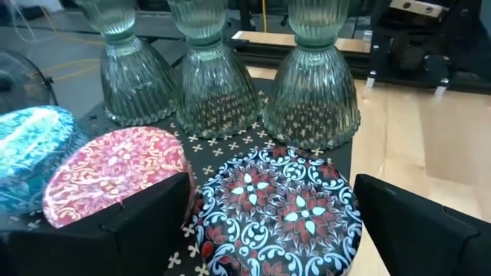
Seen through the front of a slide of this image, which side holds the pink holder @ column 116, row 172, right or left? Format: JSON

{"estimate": "left"}

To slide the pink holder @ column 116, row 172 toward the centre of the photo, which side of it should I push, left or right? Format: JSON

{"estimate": "left"}

